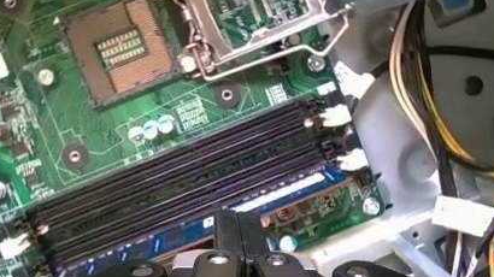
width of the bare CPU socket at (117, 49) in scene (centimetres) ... 4
